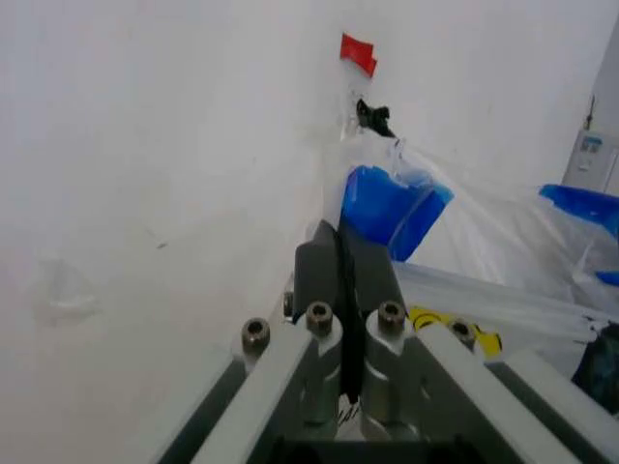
Operator: How far would I have to move to get from the point at (48, 356) to the point at (28, 271) in a straight line, in m? Answer in JSON.
Robot: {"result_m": 0.088}
Operator: What's the distance from my viewpoint to the point at (48, 356), in m? Answer in JSON.
Robot: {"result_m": 0.391}
Operator: Of the point at (256, 277) and the point at (69, 186), which one is farther from the camera? Answer in JSON.
Robot: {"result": "point at (256, 277)"}
Operator: How far from the camera would you say the point at (240, 151) is, in m? Answer in JSON.
Robot: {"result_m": 0.412}
Operator: The point at (279, 70) is how far from the camera, in m? Answer in JSON.
Robot: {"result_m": 0.404}
Operator: Please tell me the depth of the point at (19, 380) as seen from the camera. [m] Answer in JSON.
Robot: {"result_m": 0.386}
Operator: Taking depth into account, what's the distance between the point at (240, 151) and the point at (19, 380), in m? Answer in JSON.
Robot: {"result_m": 0.352}
Operator: What's the distance to the point at (28, 271) from the camera position, in m? Answer in JSON.
Robot: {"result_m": 0.365}
